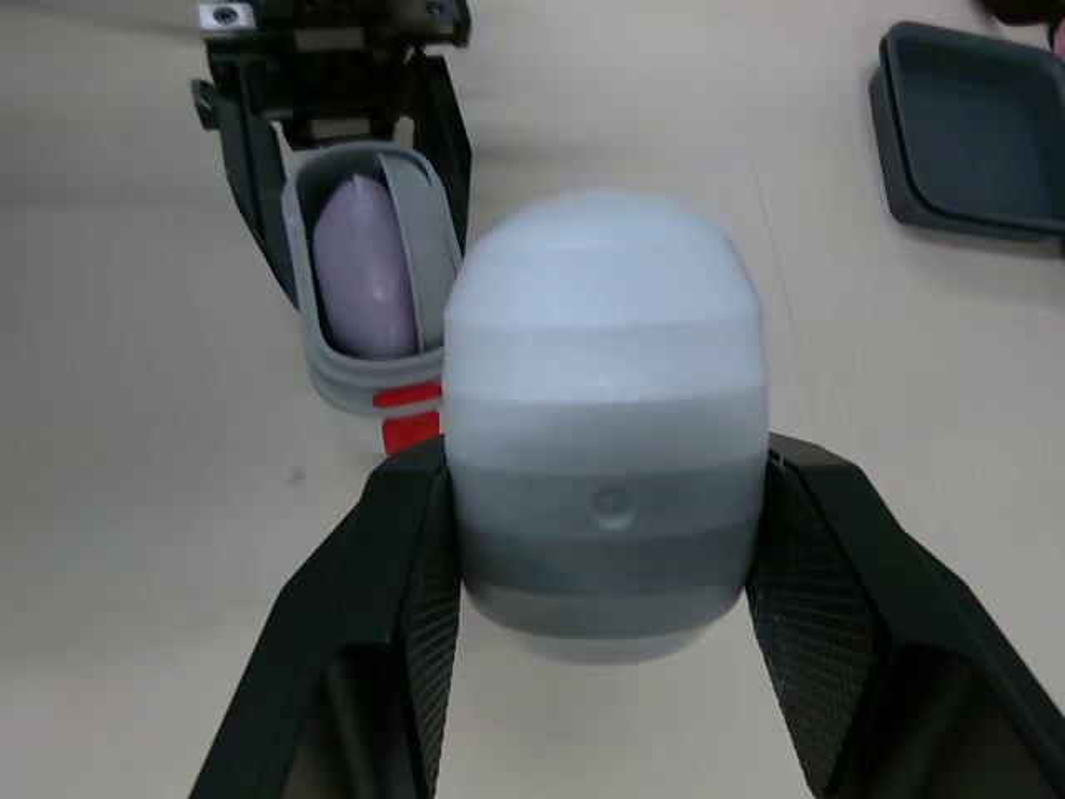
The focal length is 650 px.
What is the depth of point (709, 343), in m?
0.08
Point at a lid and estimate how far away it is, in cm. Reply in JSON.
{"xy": [608, 317], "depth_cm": 7.7}
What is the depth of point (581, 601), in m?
0.08
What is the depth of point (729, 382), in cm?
7.7
